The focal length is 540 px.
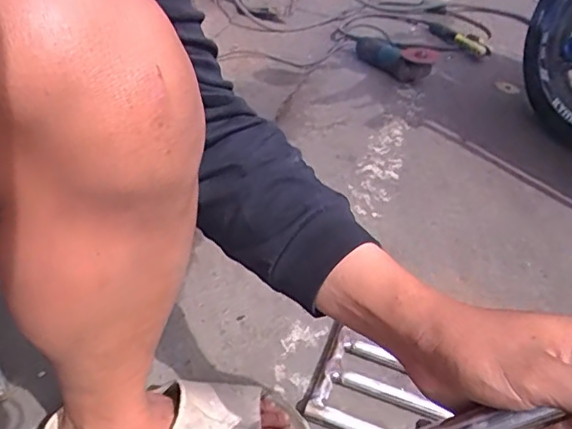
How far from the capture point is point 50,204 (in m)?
0.263

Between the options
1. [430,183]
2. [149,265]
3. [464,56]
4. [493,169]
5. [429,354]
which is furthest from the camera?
[464,56]

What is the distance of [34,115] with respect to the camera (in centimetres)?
21.8

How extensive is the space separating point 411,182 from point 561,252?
0.954ft

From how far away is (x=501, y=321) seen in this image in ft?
0.947

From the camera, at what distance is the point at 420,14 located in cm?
180.6

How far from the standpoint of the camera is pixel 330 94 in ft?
4.164

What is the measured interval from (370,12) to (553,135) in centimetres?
77.0

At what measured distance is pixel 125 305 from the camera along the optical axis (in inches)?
14.02

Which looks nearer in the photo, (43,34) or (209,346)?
(43,34)

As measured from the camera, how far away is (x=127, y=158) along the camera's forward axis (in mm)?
246

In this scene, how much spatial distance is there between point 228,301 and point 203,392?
21.7cm

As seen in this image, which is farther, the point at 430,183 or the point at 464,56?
the point at 464,56

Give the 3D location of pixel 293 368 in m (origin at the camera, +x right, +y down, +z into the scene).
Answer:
(0.010, 0.202, 0.706)

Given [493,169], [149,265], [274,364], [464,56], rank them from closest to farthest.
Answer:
[149,265], [274,364], [493,169], [464,56]

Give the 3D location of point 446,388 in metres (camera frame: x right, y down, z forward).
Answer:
(0.092, 0.100, 0.306)

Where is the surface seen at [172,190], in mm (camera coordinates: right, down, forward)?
(-59, -13, 281)

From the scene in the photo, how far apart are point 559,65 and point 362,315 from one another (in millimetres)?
1056

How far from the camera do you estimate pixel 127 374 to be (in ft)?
1.523

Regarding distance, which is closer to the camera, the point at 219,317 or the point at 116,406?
the point at 116,406

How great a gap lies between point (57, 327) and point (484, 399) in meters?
0.252

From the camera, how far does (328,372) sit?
0.683m

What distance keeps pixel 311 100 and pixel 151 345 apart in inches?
35.99
